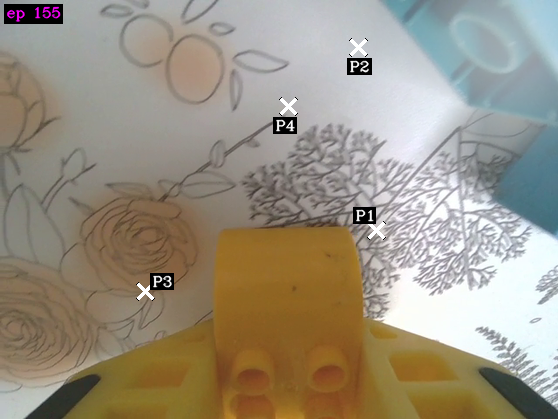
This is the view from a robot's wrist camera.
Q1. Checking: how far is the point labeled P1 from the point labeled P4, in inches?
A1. ~1.5 inches

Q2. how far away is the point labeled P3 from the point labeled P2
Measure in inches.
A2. ~3.0 inches

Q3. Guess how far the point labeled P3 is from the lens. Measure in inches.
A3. ~3.4 inches

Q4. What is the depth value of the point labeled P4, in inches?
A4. ~2.8 inches

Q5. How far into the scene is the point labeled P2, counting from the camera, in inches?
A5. ~2.7 inches

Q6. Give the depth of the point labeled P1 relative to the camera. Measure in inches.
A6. ~3.4 inches

